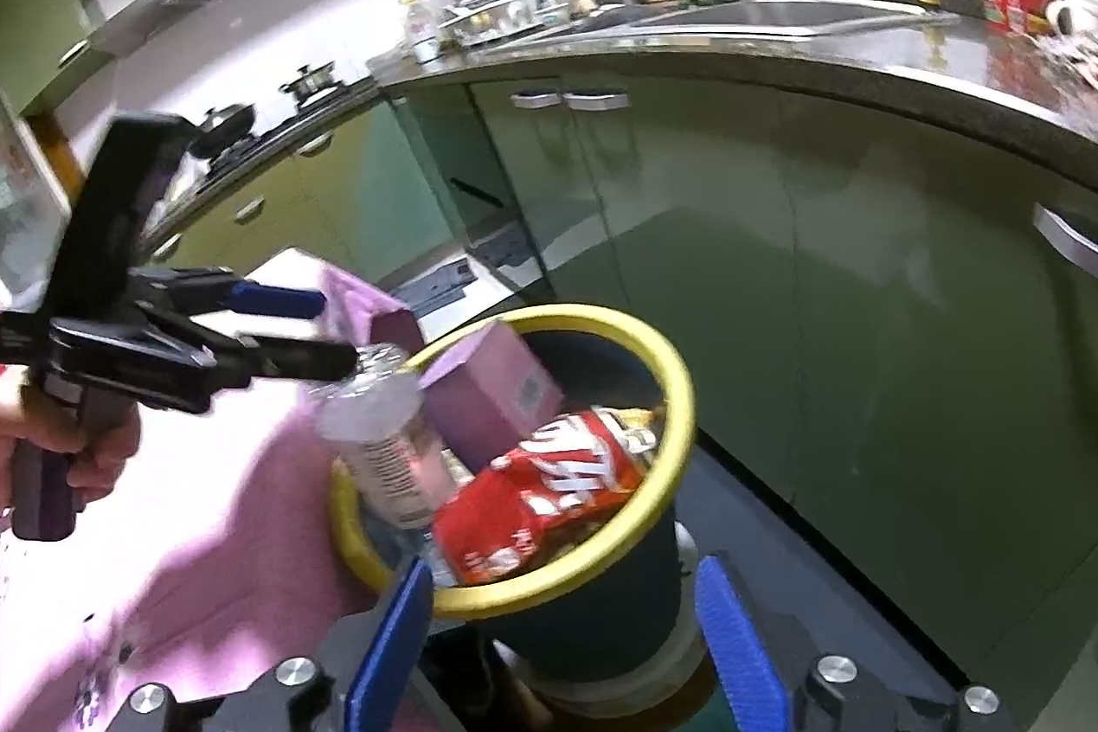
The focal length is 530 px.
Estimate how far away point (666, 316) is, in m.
0.877
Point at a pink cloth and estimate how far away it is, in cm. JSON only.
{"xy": [204, 574], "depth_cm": 24.9}
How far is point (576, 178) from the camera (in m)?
0.833
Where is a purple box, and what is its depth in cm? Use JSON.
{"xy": [487, 390], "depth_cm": 32.0}
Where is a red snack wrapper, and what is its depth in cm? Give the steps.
Location: (584, 460)
Edges: (443, 554), (649, 422)
Span in pixels = √((649 - 443)² + (554 - 422)²) = 245 px
Actual span ≈ 12.7 cm
Depth = focal length × actual span / span in pixels = 530 × 12.7 / 245 = 27.5 cm
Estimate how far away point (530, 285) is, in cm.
150.6
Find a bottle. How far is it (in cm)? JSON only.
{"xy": [372, 417], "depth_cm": 26.4}
